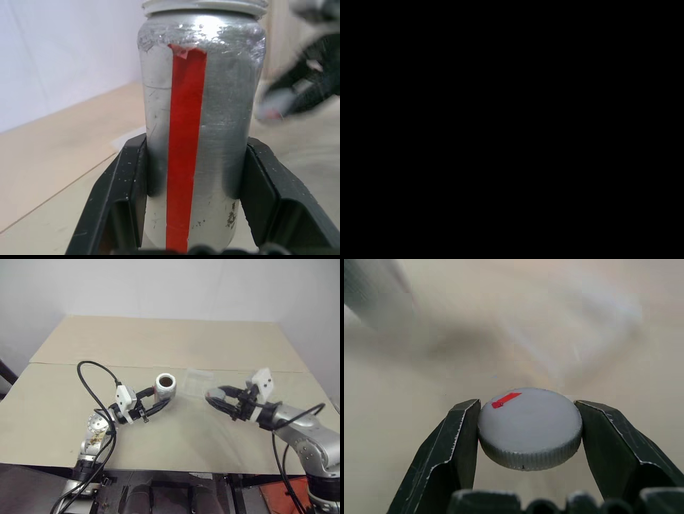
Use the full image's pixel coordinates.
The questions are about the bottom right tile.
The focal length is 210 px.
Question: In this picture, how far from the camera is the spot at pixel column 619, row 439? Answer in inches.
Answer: The depth is 2.5in.

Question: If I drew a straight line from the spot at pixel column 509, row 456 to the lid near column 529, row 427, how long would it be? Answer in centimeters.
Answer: That's roughly 1.5cm.

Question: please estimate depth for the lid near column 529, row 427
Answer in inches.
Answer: Maybe 3.4in.

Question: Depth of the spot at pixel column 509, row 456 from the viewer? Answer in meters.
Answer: 0.077m from the camera.

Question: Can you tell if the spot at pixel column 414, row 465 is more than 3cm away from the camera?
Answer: yes

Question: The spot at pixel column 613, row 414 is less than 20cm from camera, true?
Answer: yes

